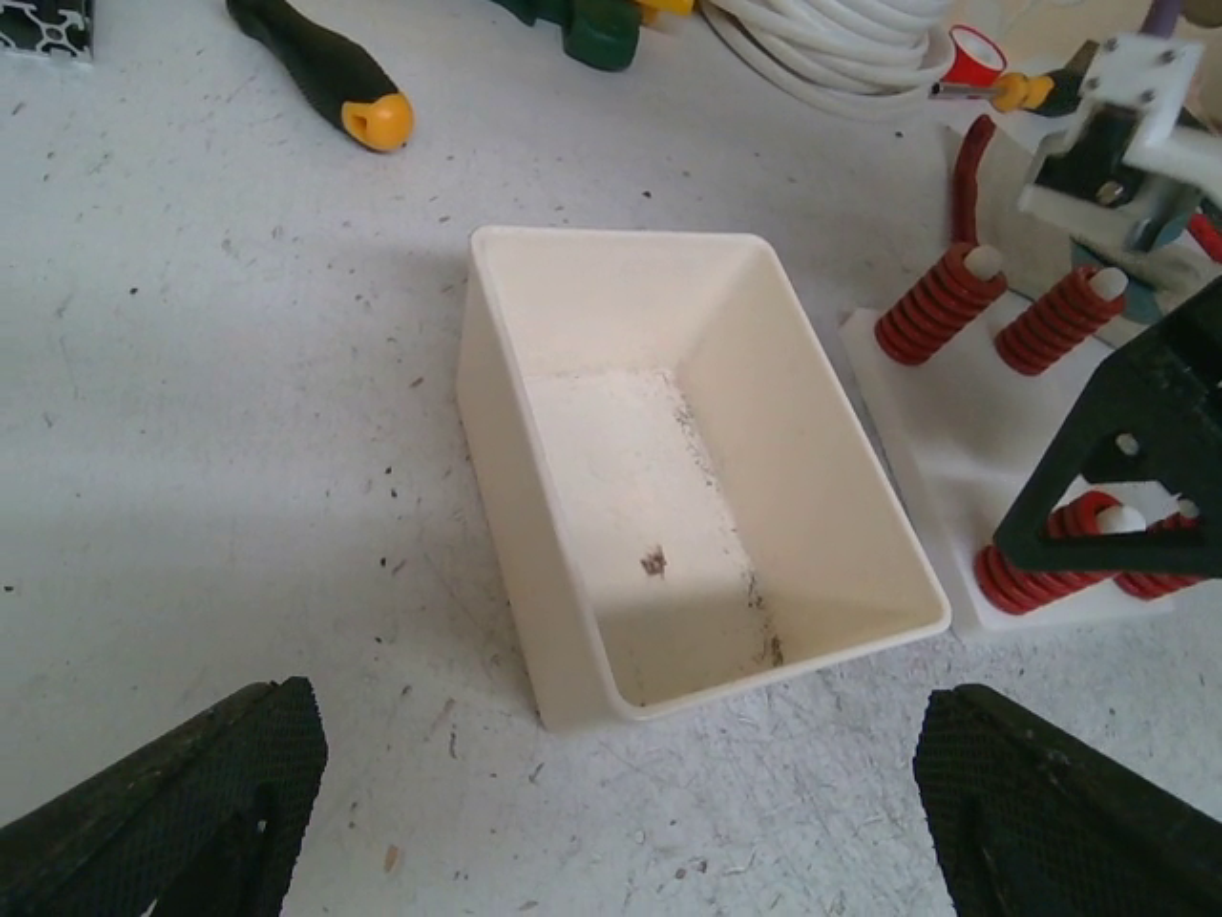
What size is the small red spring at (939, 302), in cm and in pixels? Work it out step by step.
Actual size ≈ 6.3 cm
Opposite edges: (884, 351), (996, 252)
Apparent size = √((996 − 884)² + (351 − 252)²) = 149 px
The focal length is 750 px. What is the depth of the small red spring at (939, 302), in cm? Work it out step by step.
Depth = focal length × actual size / apparent size = 750 × 6.3 / 149 = 31.7 cm
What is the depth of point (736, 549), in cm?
28.1
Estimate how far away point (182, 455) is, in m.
0.225
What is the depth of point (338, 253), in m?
0.282
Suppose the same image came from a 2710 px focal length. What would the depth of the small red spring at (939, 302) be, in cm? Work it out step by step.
Depth = focal length × actual size / apparent size = 2710 × 6.3 / 149 = 114.6 cm
